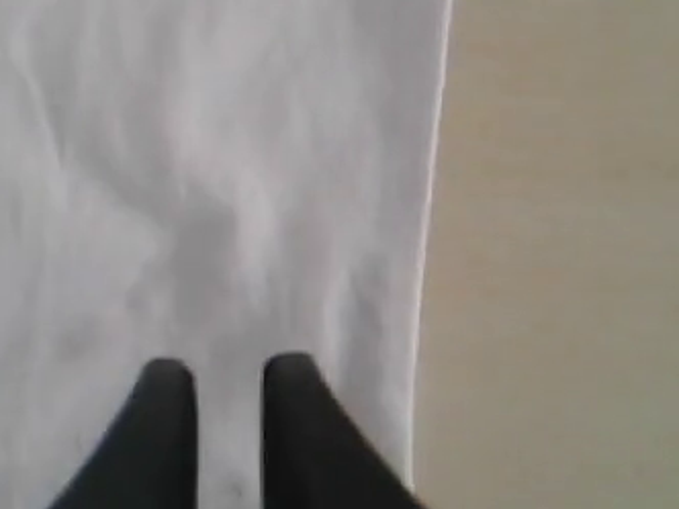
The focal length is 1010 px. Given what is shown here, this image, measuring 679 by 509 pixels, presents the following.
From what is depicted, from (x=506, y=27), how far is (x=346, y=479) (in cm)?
16.8

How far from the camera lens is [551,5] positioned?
0.239 m

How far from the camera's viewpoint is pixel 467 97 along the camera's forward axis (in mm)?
237

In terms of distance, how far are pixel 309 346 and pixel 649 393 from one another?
7.8cm

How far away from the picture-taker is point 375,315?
0.232 meters

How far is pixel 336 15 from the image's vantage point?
23.3cm

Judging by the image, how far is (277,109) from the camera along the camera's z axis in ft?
0.754

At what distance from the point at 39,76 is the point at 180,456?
0.153 meters

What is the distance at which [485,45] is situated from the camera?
23.8 centimetres

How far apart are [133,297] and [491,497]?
0.306ft

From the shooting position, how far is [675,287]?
242 millimetres

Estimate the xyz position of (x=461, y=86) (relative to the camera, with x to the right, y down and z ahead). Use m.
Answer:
(0.028, -0.039, 0.237)

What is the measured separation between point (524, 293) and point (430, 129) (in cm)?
4.3

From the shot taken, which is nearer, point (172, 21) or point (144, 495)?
point (144, 495)

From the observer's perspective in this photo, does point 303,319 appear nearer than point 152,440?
No

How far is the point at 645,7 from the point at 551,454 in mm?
105

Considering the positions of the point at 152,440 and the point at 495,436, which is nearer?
the point at 152,440

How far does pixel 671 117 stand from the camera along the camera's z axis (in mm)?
240

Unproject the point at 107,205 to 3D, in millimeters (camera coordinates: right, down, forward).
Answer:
(-53, -11, 225)

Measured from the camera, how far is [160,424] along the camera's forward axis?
9.8 centimetres

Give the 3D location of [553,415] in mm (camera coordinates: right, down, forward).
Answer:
(48, 36, 242)
